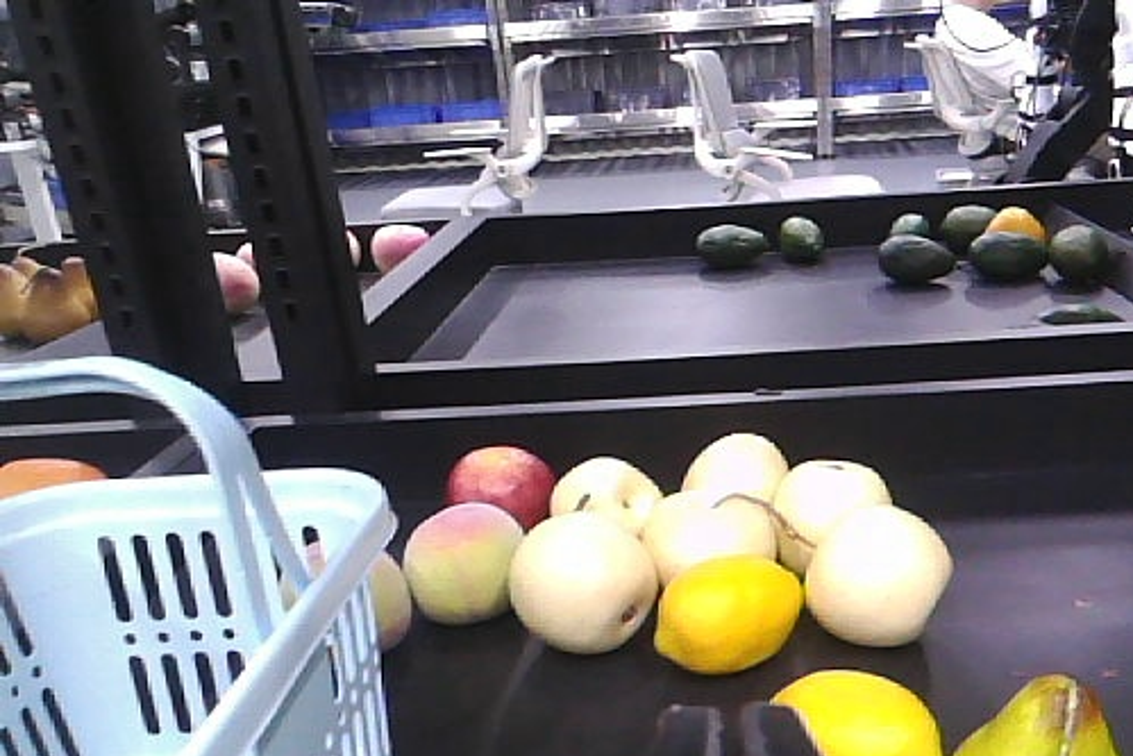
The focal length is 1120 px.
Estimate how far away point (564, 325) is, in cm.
133.3
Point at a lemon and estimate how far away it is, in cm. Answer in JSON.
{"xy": [729, 611], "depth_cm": 61.6}
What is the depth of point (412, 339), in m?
1.250
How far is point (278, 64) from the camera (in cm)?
81.9
